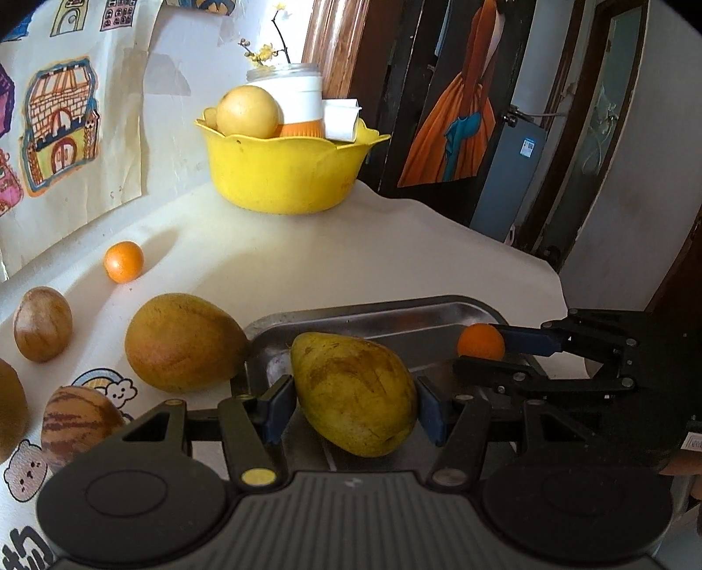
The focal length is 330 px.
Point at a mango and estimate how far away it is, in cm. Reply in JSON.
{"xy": [356, 393], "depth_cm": 12.9}
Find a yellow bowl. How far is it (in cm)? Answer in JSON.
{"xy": [284, 175], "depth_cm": 27.9}
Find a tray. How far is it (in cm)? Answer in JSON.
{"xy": [422, 331], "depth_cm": 23.7}
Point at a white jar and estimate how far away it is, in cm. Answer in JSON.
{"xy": [293, 86], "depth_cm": 25.6}
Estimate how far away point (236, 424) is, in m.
0.084
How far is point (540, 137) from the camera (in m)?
1.389
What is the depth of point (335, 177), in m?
0.309
